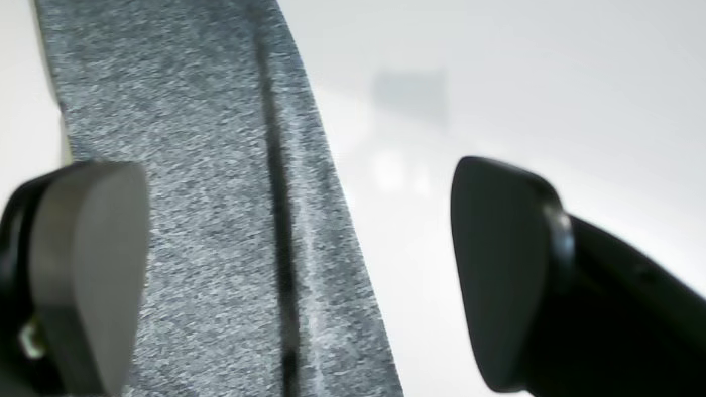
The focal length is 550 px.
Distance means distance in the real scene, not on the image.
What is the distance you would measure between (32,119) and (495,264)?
0.317 metres

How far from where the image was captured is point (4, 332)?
7.1 centimetres

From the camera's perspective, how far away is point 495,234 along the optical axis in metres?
0.095

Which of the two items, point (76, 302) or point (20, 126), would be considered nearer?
point (76, 302)

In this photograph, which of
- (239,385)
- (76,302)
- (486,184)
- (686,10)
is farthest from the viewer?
(686,10)

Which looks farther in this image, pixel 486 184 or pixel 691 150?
pixel 691 150

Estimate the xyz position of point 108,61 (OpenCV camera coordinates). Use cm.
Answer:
(-15.1, -8.4, 32.7)

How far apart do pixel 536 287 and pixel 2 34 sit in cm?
36.5

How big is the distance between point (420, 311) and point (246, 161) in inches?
5.11

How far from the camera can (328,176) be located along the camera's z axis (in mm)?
320

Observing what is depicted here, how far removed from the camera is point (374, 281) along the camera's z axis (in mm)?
310

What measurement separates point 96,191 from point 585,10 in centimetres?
36.5

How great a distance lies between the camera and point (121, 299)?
0.090m

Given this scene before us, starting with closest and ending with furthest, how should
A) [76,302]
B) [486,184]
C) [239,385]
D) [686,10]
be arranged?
[76,302] → [486,184] → [239,385] → [686,10]

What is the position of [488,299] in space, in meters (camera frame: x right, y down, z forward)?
(0.023, 0.017, 0.096)

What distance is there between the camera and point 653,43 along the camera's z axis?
0.371m

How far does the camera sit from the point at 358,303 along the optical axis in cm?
30.6

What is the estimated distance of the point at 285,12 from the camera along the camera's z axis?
34.4 centimetres

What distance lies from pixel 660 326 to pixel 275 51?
301mm

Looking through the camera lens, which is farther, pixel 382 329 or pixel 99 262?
pixel 382 329

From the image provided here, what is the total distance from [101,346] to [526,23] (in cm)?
34.5

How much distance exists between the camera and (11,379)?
73 millimetres

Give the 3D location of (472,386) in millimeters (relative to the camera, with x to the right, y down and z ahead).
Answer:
(63, 102, 306)
